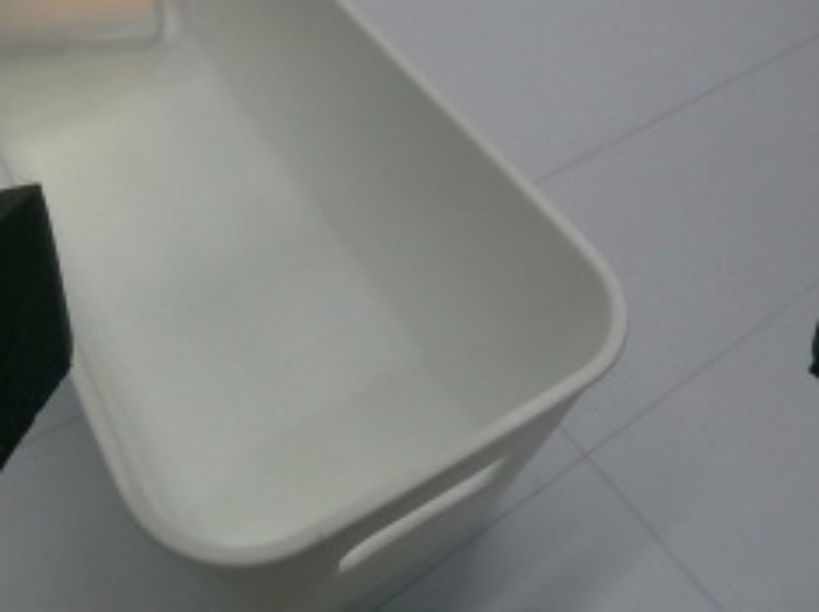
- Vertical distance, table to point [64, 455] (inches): 0.0
